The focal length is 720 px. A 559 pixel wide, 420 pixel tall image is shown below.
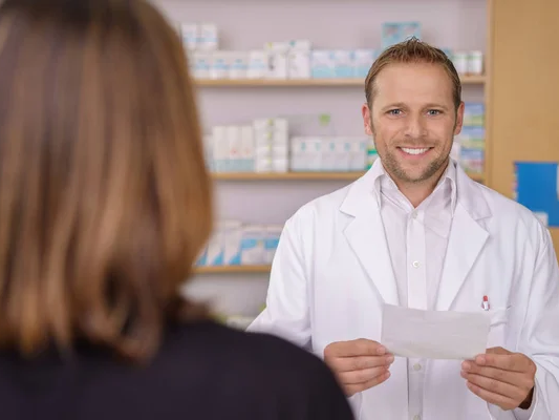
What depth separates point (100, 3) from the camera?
0.73 m

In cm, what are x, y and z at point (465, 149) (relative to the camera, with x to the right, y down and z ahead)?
(104, -34, 406)

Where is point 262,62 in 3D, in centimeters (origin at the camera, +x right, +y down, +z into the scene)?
(-9, -83, 406)

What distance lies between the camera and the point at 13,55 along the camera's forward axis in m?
0.71

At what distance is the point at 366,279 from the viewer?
2.11m

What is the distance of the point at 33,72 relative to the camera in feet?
2.32

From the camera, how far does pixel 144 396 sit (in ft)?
2.33

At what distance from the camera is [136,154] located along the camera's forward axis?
2.36ft

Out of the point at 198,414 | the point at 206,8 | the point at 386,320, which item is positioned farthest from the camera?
the point at 206,8

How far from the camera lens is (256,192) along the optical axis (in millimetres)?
4408

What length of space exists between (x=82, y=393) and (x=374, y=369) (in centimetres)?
115

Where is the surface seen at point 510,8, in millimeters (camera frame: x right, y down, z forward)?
(1274, -1109, 4014)

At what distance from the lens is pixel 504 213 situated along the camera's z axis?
2182 millimetres

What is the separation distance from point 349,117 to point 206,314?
3.69 meters

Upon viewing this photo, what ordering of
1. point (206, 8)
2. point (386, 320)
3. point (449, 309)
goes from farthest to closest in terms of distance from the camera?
point (206, 8)
point (449, 309)
point (386, 320)

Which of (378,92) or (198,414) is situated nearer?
(198,414)

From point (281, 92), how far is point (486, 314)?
9.61ft

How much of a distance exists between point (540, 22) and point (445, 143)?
2.24 m

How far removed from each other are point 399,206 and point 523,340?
0.52 m

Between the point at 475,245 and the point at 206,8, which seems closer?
the point at 475,245

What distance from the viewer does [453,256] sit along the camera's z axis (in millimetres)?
2061

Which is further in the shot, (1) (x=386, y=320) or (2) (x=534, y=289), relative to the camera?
(2) (x=534, y=289)

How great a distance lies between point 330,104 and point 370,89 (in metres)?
2.12
